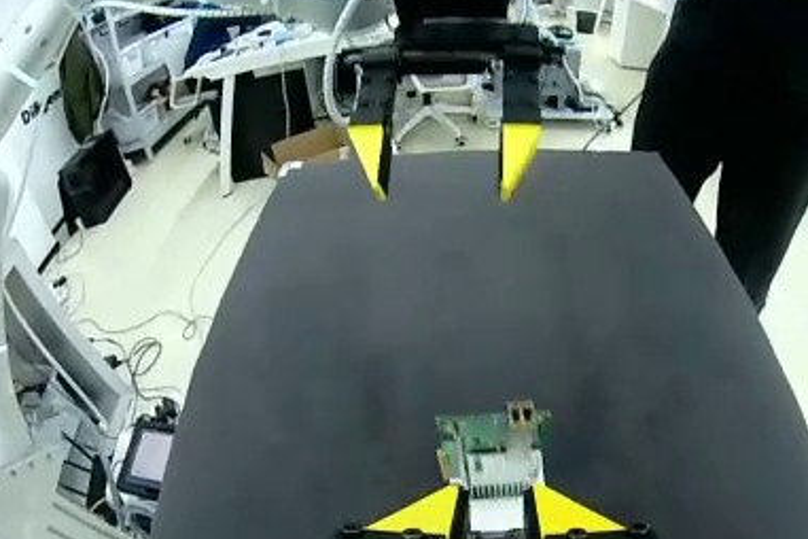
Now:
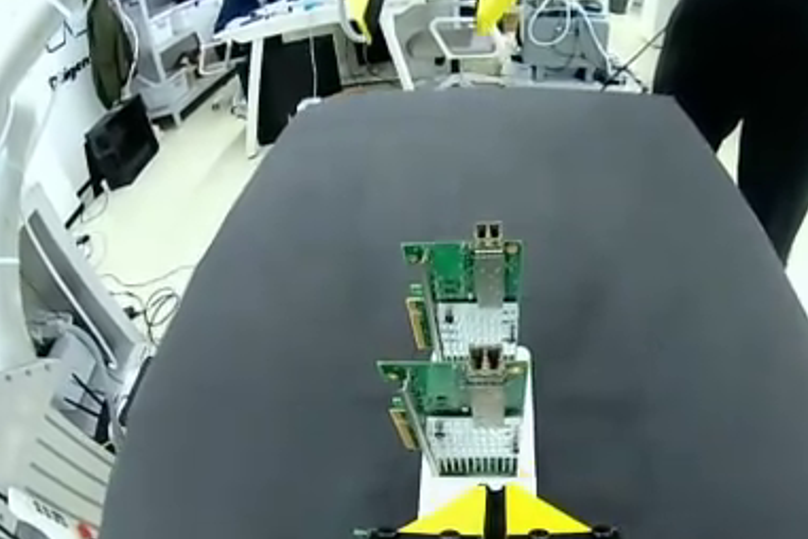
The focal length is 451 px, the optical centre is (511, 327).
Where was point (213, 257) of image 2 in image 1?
[213, 350]
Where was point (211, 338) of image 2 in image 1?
[225, 443]
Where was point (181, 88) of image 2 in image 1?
[152, 121]
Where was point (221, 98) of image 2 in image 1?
[193, 132]
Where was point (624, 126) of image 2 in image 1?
[610, 186]
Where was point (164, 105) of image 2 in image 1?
[136, 138]
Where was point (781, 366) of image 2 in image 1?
[768, 445]
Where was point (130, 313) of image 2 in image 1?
[112, 361]
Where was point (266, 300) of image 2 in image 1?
[276, 403]
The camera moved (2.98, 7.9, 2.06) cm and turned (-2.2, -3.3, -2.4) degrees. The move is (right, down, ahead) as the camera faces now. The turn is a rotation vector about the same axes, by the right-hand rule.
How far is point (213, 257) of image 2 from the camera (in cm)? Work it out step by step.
Match in image 1: (213, 350)
Lens distortion: too large to triangulate
Depth by eye: about 44.8 cm
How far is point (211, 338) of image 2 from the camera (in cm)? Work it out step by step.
Match in image 1: (225, 443)
Lens distortion: too large to triangulate
Depth by eye: about 37.4 cm
